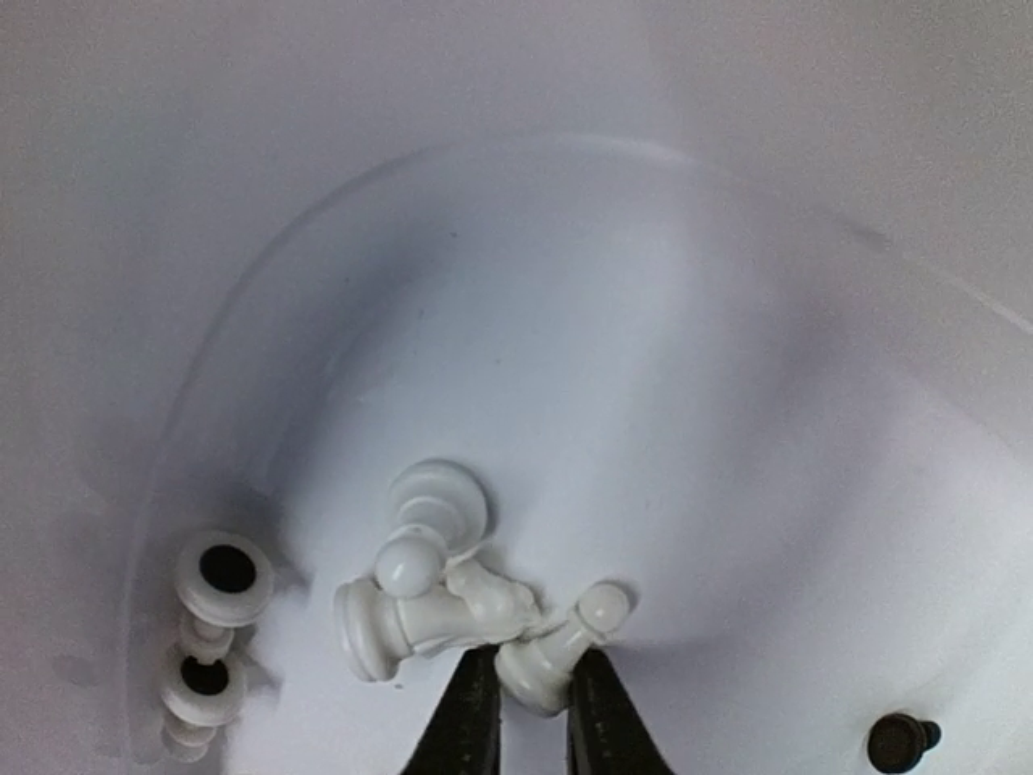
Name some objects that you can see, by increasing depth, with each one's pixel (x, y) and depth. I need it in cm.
white chess knight: [473, 606]; 8.3 cm
black chess pawn: [898, 743]; 9.3 cm

